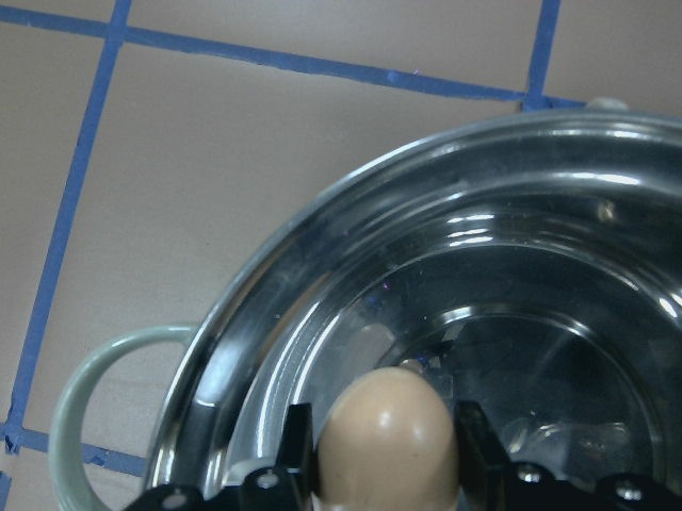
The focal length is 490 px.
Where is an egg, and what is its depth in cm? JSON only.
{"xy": [387, 444], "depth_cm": 13.3}
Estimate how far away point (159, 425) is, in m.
0.132
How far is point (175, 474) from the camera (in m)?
0.136
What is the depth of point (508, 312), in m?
0.227
